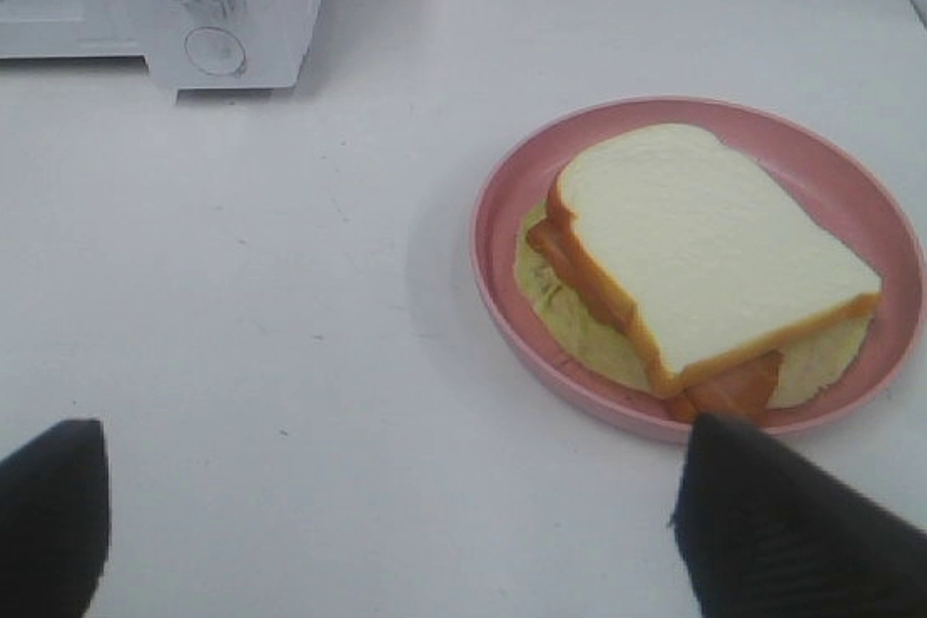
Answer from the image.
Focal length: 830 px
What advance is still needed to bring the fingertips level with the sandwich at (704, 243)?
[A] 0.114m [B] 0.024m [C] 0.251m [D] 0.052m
C
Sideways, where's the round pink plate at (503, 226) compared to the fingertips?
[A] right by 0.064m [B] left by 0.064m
A
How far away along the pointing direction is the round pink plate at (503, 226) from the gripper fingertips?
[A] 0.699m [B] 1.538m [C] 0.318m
C
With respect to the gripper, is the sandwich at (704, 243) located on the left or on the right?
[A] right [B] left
A
